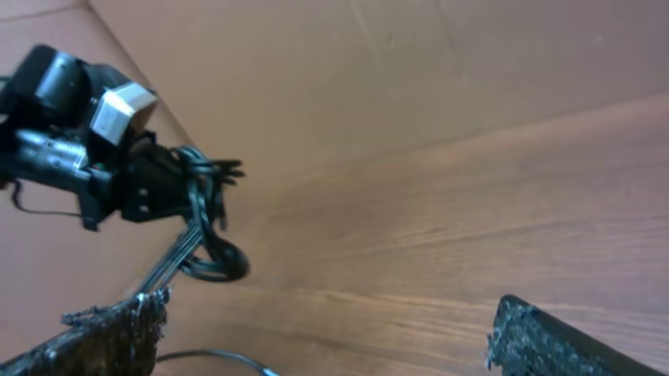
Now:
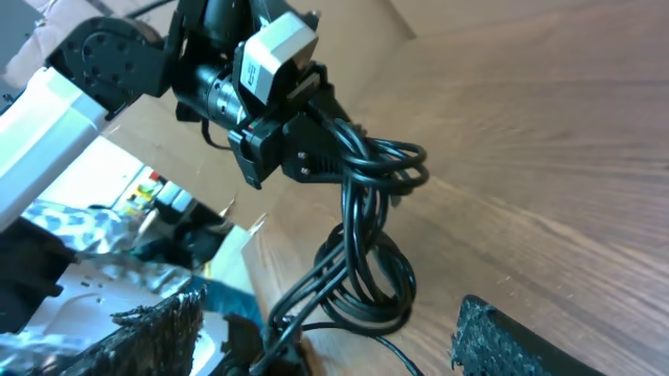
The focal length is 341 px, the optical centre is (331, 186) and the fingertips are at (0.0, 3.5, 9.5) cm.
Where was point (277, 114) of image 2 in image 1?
[117, 163]
